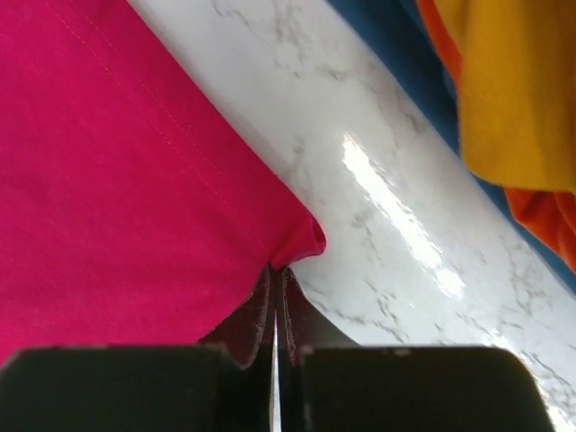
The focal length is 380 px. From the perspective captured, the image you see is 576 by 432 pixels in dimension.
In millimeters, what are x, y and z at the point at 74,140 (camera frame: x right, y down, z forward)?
(-80, -28, 141)

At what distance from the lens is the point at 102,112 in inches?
5.44

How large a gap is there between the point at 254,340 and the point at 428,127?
0.331 ft

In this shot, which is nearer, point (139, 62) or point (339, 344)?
point (339, 344)

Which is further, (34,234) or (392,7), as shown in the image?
(34,234)

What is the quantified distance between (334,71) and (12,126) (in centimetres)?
12.1

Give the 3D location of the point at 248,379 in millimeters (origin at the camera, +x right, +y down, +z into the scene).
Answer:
(-5, 20, 45)

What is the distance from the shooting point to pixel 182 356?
1.32 inches

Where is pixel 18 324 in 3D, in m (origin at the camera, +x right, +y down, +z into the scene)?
(-0.116, 0.047, 0.159)

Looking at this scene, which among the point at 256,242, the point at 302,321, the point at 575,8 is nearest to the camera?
the point at 575,8

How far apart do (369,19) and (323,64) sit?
0.066 feet

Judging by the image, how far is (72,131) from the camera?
140 millimetres

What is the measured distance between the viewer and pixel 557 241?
119mm

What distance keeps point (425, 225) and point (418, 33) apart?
0.067 meters

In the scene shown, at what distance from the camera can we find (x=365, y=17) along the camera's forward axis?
126mm

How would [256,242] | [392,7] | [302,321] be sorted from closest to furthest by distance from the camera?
[302,321]
[392,7]
[256,242]

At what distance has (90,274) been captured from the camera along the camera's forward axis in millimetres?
153

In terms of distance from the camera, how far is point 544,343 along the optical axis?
15.7cm

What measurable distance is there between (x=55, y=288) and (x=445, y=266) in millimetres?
159

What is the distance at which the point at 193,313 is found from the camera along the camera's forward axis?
0.155 meters

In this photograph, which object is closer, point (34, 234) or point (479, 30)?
point (479, 30)

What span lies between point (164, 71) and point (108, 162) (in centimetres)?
4.0

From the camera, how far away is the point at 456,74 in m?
0.104
